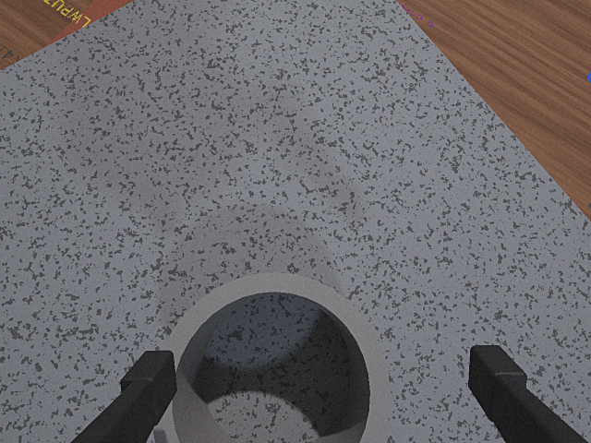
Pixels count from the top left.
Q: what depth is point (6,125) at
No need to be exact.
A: Around 22 cm.
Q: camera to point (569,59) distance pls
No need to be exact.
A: Around 23 cm.
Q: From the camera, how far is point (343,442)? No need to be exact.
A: Around 15 cm.
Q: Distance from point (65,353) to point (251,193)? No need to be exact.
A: Around 12 cm.
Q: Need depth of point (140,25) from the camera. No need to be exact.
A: Around 23 cm.
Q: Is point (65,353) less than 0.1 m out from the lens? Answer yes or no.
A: No.
